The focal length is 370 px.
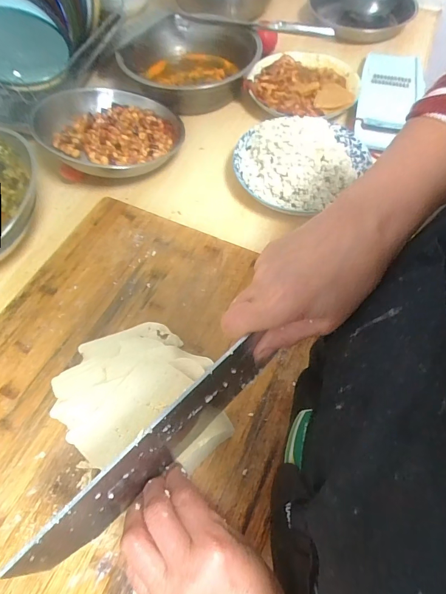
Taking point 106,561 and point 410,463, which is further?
point 106,561

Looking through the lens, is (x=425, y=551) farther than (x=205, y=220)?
No

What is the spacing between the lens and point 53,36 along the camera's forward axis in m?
0.585

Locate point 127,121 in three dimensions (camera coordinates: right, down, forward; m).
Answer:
(-0.161, -0.299, 0.621)

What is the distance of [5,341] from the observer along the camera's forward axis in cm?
41.8

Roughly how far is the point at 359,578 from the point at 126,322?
331 mm

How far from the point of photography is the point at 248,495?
33.8 centimetres

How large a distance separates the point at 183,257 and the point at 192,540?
0.320m

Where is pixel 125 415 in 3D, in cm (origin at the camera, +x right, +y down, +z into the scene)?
(-8.9, 10.8, 33.5)

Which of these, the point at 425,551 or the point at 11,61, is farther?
the point at 11,61

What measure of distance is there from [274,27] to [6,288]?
63.4 cm

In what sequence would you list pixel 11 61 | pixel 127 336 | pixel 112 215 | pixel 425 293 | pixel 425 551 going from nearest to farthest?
pixel 425 551, pixel 425 293, pixel 127 336, pixel 112 215, pixel 11 61

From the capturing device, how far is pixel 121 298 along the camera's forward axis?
1.467 feet

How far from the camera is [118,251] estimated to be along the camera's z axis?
481mm

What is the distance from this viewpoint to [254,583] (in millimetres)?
225

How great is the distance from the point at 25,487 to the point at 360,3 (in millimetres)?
1055

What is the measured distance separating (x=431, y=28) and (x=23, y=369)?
1007 millimetres

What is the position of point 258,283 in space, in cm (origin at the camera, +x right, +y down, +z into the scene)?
(2.3, -0.9, 24.2)

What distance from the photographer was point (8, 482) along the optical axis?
1.141ft

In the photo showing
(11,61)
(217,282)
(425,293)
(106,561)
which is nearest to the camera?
(425,293)

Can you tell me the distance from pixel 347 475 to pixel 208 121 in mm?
604

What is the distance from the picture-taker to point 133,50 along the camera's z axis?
0.695 metres

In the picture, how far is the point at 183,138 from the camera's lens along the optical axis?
0.610m
